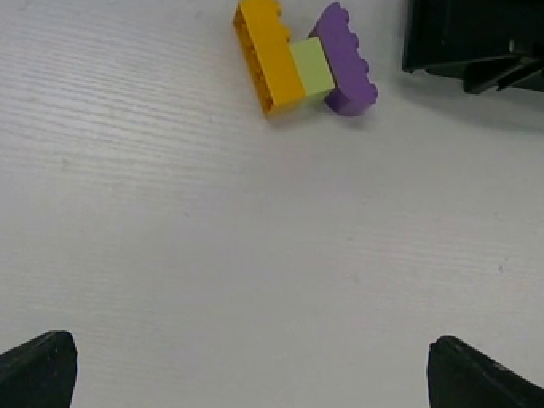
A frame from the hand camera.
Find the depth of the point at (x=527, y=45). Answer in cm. about 35 cm
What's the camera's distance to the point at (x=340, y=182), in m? about 0.40 m
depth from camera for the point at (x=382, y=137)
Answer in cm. about 41 cm
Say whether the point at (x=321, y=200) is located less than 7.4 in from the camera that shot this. no
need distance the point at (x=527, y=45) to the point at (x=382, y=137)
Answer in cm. about 10 cm
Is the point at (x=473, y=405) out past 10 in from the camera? no
